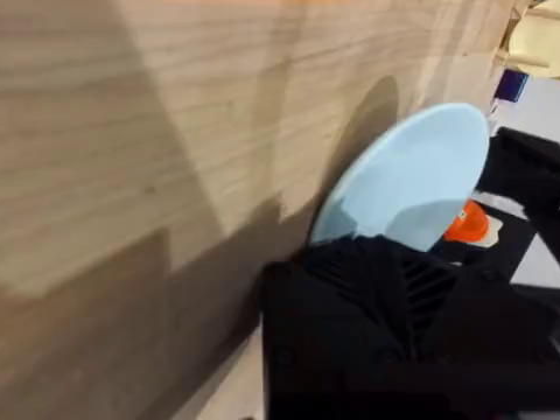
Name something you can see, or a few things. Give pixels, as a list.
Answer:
- dish rack (552, 14)

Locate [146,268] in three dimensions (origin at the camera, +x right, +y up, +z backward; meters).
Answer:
(-0.030, -0.013, -0.094)

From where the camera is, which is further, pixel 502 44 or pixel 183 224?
pixel 502 44

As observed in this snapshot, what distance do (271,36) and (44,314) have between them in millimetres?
78

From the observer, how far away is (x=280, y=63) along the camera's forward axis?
0.11 meters

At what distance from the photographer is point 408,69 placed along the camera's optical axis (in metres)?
0.23

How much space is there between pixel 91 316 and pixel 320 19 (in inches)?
3.85

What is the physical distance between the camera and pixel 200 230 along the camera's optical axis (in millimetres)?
108

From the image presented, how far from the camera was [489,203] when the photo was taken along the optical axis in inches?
102.23

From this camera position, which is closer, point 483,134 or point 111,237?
point 111,237

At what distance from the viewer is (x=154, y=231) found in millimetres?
91

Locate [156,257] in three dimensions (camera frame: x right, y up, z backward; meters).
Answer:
(-0.028, -0.011, -0.096)

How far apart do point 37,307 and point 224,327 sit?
82 millimetres

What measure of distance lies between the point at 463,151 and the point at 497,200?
104.42 inches

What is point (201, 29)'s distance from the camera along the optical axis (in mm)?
81

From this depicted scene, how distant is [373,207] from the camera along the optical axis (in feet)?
0.67

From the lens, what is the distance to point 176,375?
0.13 m

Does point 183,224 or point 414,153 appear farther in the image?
point 414,153
